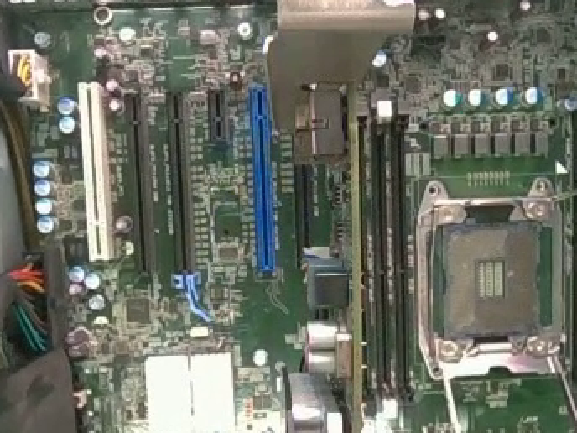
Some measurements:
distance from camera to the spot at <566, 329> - 332 mm
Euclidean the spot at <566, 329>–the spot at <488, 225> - 67 mm
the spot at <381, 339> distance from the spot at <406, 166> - 87 mm
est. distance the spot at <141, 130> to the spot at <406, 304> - 156 mm
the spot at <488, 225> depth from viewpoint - 331 mm
